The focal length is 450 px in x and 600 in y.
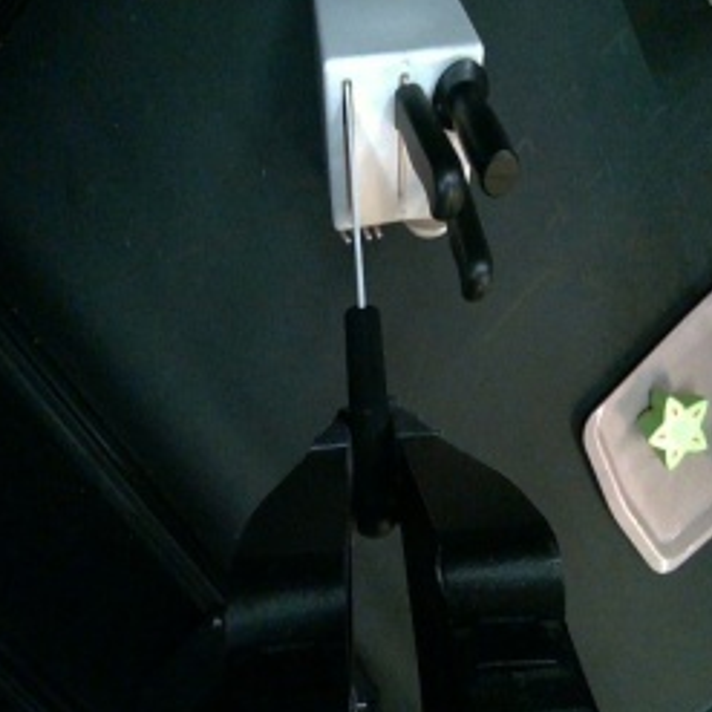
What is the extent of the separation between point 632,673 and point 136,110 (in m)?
0.568

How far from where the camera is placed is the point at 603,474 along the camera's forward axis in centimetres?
37.8

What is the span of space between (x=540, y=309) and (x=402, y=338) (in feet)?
0.363

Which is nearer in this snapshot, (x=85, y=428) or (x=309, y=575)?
(x=309, y=575)

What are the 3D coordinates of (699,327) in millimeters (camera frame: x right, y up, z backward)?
(276, 17, -357)

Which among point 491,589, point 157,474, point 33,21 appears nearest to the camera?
point 491,589

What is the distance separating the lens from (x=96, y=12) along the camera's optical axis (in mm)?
299

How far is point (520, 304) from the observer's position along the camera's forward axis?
0.353m

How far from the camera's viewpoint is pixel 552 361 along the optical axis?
363mm

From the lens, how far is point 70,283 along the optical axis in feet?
1.101

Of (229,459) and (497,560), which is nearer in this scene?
(497,560)

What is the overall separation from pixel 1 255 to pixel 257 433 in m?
0.210

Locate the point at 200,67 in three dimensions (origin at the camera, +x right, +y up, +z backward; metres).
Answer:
(-0.106, 0.148, -0.308)

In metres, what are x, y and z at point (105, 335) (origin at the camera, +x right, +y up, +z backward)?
(-0.191, 0.012, -0.345)

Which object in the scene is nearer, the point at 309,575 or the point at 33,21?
the point at 309,575

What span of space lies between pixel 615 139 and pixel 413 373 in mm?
198

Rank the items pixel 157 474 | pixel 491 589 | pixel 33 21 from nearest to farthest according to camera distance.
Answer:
pixel 491 589, pixel 33 21, pixel 157 474

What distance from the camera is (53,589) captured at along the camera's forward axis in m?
0.387

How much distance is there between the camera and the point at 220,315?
345 mm

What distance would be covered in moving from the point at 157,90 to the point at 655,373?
41.3 cm

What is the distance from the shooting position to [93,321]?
1.122 ft

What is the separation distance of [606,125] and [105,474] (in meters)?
0.425

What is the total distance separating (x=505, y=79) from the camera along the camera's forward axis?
1.046 ft
